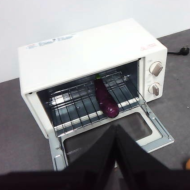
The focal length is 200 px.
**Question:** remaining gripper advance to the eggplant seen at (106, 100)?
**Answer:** Around 37.0 centimeters

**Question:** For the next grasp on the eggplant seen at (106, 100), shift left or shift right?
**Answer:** Left

